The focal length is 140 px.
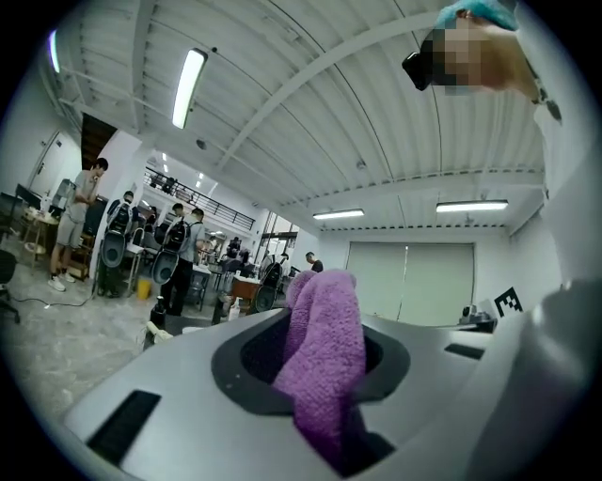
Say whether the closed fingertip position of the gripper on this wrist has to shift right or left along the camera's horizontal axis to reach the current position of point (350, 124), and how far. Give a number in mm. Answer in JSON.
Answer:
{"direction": "right", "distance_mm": 512}

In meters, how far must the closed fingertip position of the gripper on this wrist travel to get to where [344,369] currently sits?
0.060

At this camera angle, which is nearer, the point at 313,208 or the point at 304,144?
the point at 304,144

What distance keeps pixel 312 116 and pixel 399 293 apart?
161.13 inches

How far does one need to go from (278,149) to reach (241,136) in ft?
1.931

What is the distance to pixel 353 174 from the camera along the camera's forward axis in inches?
82.73

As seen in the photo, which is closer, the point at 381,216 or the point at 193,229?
the point at 193,229

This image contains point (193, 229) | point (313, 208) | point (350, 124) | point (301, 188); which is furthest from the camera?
point (313, 208)

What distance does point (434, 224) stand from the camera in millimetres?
2682

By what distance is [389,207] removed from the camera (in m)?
2.662

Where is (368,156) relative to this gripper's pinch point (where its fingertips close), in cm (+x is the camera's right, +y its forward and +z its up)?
(86.0, 156.9, 118.9)

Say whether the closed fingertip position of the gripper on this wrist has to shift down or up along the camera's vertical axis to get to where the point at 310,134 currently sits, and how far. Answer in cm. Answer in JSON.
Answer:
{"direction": "up", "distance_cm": 139.6}

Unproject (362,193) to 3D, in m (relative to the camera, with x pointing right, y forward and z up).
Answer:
(1.026, 2.338, 0.823)

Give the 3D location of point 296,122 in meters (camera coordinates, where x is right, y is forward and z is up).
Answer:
(-0.092, 1.434, 1.421)

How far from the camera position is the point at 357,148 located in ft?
5.279

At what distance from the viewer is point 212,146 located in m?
1.960

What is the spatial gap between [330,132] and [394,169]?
1059mm

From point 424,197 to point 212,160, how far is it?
408.3cm

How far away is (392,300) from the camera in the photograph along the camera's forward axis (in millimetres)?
3195

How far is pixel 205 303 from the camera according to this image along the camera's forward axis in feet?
8.135

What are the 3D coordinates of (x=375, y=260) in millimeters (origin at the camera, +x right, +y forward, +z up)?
(2061, 3832, -612)

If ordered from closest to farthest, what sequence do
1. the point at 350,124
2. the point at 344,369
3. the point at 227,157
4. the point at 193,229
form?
1. the point at 344,369
2. the point at 350,124
3. the point at 193,229
4. the point at 227,157

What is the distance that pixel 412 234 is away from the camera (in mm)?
3217

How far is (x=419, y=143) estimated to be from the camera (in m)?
1.204

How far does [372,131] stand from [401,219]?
2.400 m

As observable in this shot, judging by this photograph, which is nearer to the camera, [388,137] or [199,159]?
[388,137]

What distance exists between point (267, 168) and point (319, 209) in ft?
5.087
